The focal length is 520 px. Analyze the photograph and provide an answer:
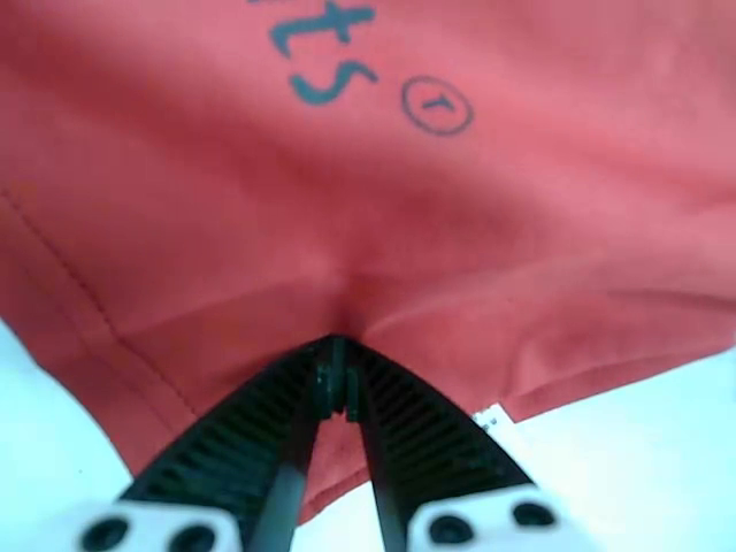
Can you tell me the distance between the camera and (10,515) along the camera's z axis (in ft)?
0.450

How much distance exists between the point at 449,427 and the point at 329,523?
0.074 m

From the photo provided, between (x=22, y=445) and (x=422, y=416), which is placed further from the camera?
(x=22, y=445)

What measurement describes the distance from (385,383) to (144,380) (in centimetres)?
5.8

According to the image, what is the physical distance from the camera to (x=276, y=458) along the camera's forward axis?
89 millimetres

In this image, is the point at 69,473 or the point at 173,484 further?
the point at 69,473

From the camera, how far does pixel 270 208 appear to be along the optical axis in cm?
12.3

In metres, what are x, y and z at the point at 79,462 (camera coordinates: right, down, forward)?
(-0.071, 0.046, 0.129)

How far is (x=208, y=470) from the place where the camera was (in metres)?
0.085

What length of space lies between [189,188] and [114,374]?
0.152 feet

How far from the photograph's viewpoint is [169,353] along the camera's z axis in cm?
12.4

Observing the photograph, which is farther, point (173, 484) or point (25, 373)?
point (25, 373)

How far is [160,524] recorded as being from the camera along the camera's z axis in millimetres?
71

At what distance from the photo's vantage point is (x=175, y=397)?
126 mm

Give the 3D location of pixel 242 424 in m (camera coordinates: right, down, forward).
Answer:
(-0.023, 0.027, 0.096)

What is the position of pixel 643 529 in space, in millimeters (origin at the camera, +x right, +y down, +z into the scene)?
(84, 77, 158)

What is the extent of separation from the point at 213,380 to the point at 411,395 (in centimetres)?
5.2

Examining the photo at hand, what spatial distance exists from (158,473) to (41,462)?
0.218ft

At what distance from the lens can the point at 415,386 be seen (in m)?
0.109

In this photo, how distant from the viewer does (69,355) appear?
0.116 metres

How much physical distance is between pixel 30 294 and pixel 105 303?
0.047 feet
